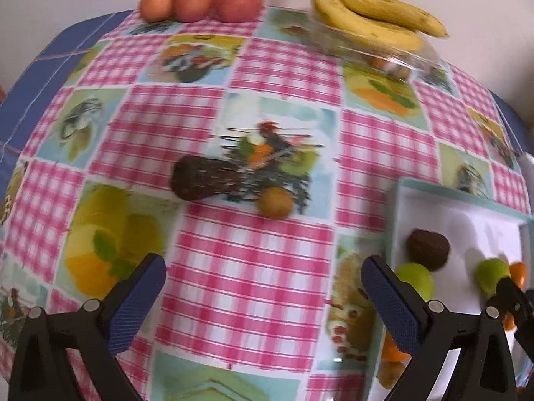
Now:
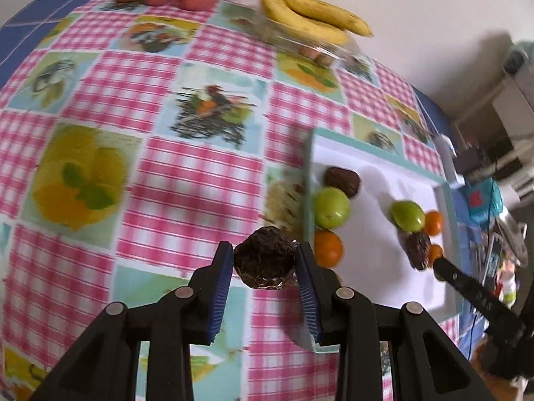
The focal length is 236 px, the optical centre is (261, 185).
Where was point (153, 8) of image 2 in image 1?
[188, 25]
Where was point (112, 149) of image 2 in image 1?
[146, 216]
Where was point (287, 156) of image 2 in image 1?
[364, 217]
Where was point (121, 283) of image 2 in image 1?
[160, 367]
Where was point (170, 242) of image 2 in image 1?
[214, 333]
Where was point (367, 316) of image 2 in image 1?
on the gripper
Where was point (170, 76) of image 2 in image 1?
[211, 113]
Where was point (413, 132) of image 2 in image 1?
[500, 155]
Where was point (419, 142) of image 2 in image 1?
[506, 169]
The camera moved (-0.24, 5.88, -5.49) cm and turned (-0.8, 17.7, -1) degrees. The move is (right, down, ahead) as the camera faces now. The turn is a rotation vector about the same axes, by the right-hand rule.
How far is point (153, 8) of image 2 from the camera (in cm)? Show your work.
Same point in image 1: (188, 25)
Lens distortion: too large to triangulate
Depth by eye ≈ 31.6 cm
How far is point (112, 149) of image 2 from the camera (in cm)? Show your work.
Same point in image 1: (146, 216)
Lens distortion: too large to triangulate
Depth by eye ≈ 20.1 cm
